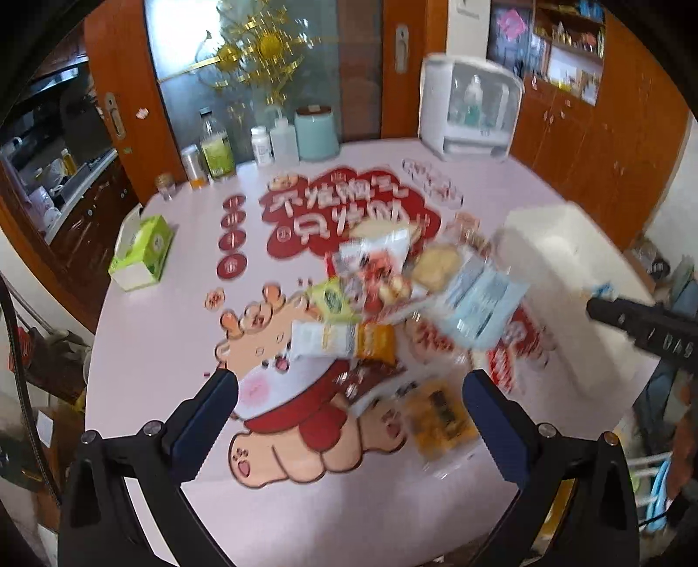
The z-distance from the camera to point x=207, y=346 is 32.6 cm.
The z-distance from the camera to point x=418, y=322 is 34.2 cm.
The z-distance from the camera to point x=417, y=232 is 37.5 cm.
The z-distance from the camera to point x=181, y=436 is 6.3 cm.
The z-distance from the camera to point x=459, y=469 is 23.0 cm.
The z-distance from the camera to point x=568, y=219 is 40.4 cm.
